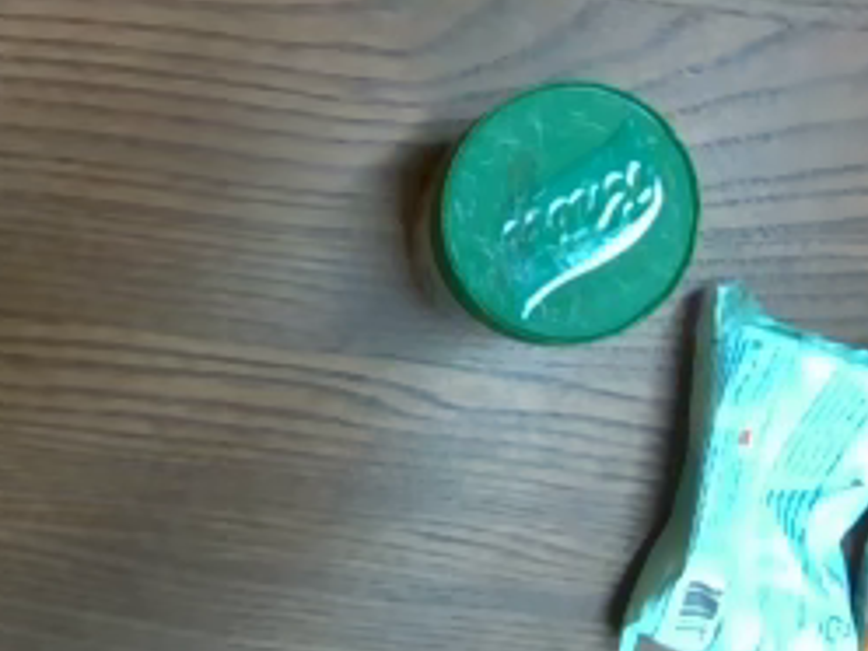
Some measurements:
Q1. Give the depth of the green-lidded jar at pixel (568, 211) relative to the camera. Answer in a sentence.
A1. It's 28.0 cm away.

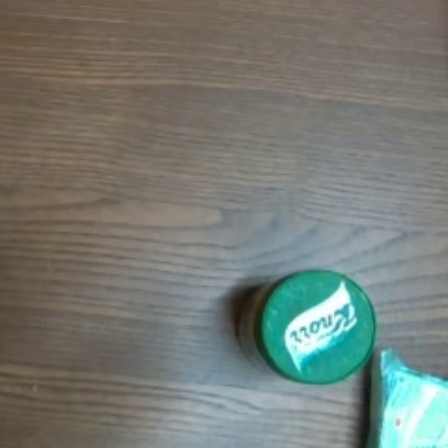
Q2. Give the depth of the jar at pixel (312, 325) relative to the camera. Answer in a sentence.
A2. It's 33.5 cm away.

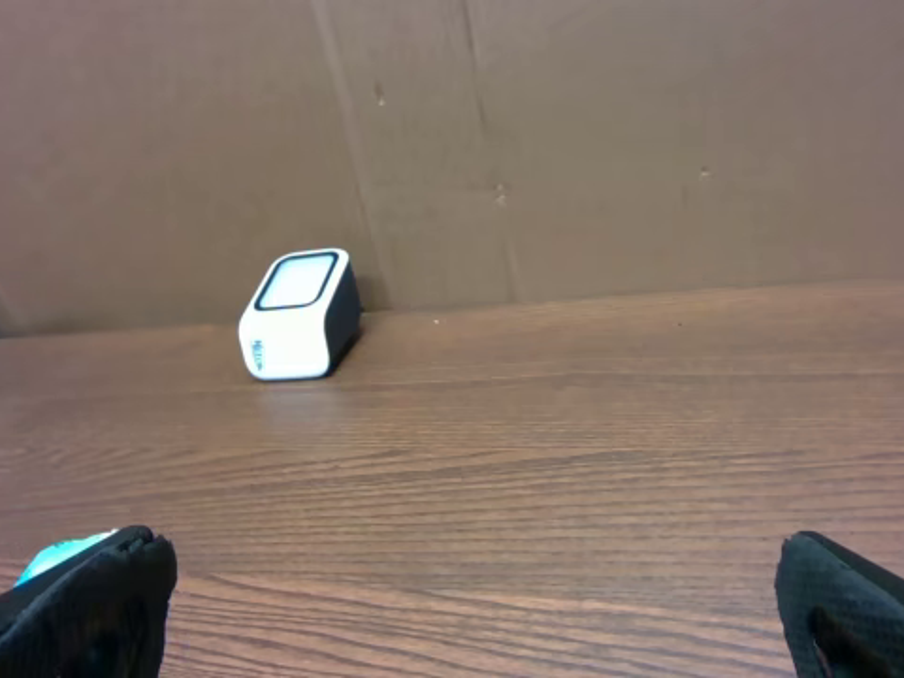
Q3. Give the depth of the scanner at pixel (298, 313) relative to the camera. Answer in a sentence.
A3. It's 55.8 cm away.

